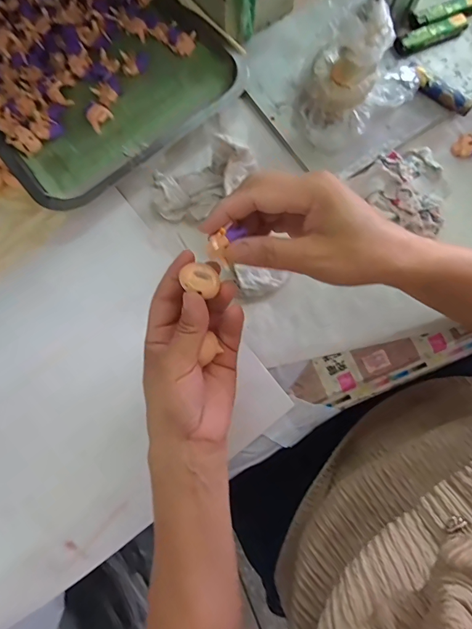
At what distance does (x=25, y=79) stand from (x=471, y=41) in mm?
490

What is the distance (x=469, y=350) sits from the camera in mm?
367

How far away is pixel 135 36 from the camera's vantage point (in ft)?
1.31

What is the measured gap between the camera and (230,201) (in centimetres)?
23.9

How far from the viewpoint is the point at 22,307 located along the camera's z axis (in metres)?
0.36

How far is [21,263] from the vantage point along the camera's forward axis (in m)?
0.37

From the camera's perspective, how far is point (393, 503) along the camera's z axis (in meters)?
0.33

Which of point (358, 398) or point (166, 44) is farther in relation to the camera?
point (166, 44)

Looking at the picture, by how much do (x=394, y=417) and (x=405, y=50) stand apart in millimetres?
400

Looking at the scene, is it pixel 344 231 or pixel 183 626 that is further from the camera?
pixel 183 626

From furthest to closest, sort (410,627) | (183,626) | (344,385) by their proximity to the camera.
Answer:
(344,385), (183,626), (410,627)

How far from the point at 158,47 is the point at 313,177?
11.97 inches

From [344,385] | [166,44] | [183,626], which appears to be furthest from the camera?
[166,44]

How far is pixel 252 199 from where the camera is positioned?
237 mm

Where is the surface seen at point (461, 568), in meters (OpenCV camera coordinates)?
(0.104, 0.117, 0.183)

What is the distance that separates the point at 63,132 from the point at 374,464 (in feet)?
1.48

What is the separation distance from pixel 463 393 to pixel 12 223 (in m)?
0.50

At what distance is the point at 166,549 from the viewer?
28.5 cm

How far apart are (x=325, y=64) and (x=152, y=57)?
0.623 ft

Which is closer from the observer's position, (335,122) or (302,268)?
(302,268)

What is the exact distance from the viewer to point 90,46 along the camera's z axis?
396 millimetres

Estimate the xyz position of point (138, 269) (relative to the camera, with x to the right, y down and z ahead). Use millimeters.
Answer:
(-100, -46, 376)

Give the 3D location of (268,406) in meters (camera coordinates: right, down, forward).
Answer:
(0.031, 0.085, 0.355)
